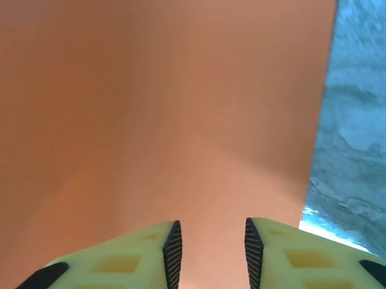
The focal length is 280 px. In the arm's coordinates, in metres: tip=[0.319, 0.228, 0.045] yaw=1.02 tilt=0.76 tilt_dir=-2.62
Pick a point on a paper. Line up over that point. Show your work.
Paper: at (159, 98)
Spot straight below the gripper: (260, 203)
Error right in the image ≈ -0.056 m
Error up in the image ≈ 0.045 m
Image right, in the arm's axes = (cos(yaw), sin(yaw)) = (cos(1.02), sin(1.02)) = (0.523, 0.852)
Image up, in the arm's axes = (-sin(yaw), cos(yaw)) = (-0.852, 0.523)
Move = error right * image right + error up * image up = -0.056 * (0.523, 0.852) + 0.045 * (-0.852, 0.523) = (-0.068, -0.024) m
New position = tip + move = (0.319, 0.228) + (-0.068, -0.024) = (0.251, 0.204) m
Distance to move = sqrt((-0.068)^2 + (-0.024)^2) = 0.072 m
Lined up already (within 0.02 m)? 0.072 >= 0.02, so no
